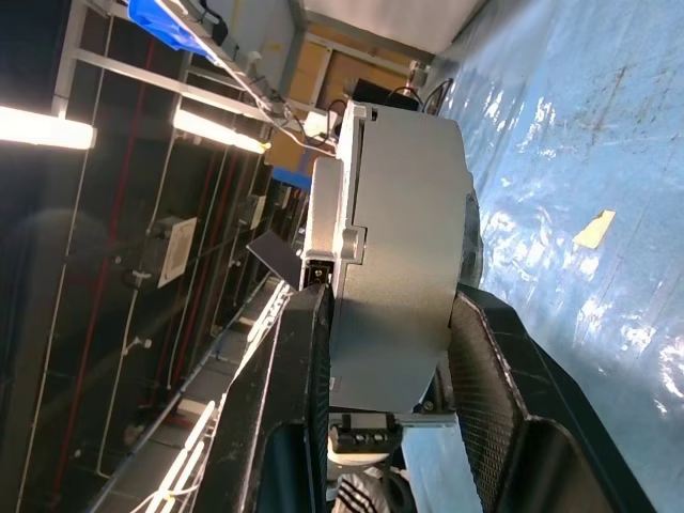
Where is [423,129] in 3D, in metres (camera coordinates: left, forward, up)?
(-0.020, 0.100, 0.031)

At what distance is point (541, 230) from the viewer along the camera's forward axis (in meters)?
0.308

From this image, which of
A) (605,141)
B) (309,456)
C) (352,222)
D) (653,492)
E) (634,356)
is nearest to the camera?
(309,456)

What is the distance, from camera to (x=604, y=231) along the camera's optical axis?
237mm

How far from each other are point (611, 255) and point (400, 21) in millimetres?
935

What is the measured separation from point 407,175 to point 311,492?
0.210ft

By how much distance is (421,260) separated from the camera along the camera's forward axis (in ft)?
0.289

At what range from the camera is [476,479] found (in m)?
0.075

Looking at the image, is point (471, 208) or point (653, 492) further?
point (653, 492)

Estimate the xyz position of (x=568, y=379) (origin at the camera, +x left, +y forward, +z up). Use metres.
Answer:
(-0.036, 0.065, -0.019)

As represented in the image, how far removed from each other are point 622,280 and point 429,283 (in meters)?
0.175

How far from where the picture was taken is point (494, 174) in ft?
1.463

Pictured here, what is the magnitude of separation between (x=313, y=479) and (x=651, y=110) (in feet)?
0.900

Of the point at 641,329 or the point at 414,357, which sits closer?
the point at 414,357

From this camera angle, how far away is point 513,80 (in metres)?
0.487

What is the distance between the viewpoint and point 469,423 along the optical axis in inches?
3.06

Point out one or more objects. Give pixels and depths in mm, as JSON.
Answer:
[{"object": "housing", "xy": [398, 268], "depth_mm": 88}]

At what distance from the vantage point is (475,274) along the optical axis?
0.102 metres
